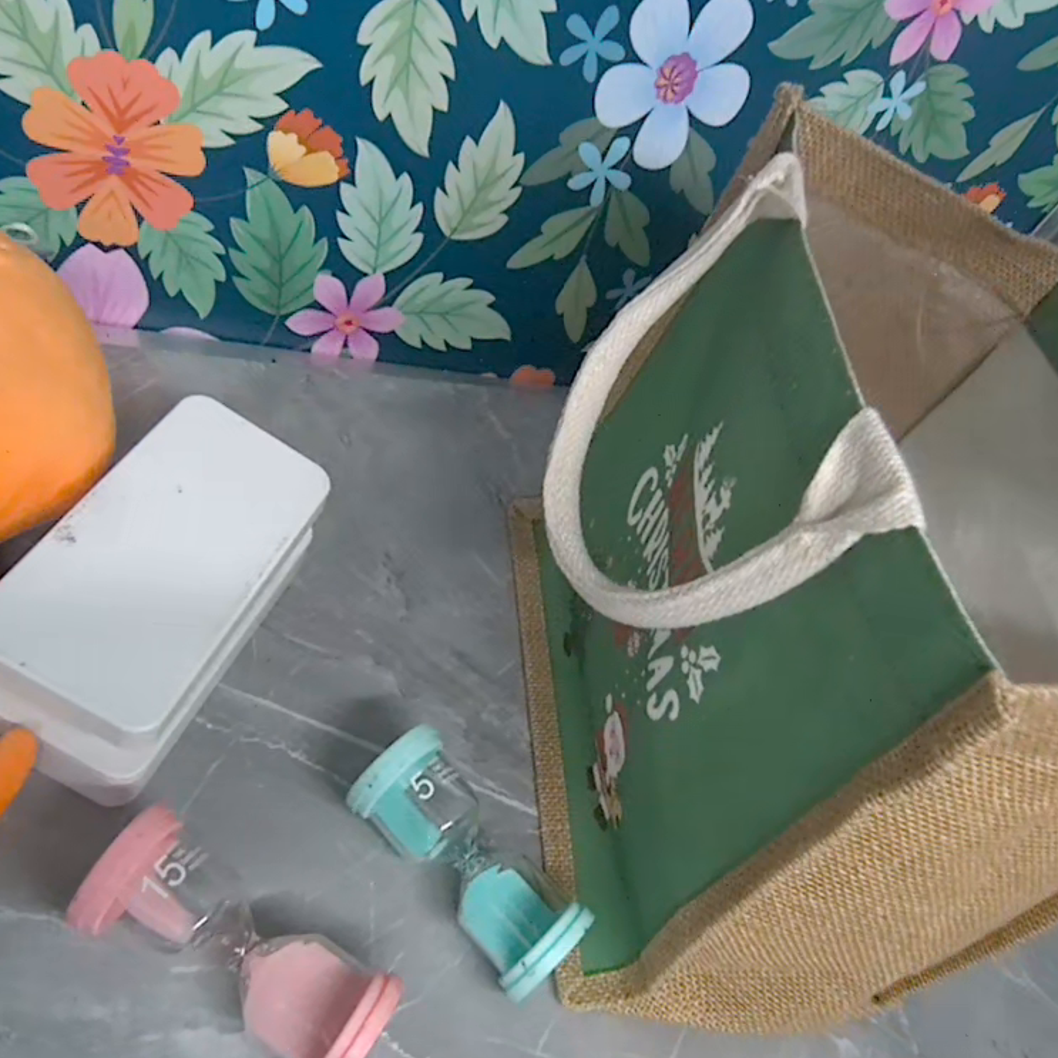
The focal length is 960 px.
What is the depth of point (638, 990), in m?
0.38
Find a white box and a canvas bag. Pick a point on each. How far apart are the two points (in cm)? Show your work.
White box: at (100, 641), depth ≈ 31.5 cm
Canvas bag: at (926, 671), depth ≈ 25.1 cm
Gap in the image plane ≈ 25.1 cm
Depth gap = 31.5 − 25.1 = 6.4 cm
Total distance = √(gap in the image plane² + depth gap²) = √(25.1² + 6.4²) = 25.9 cm
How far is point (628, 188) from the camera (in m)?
0.52
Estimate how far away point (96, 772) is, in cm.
32.3
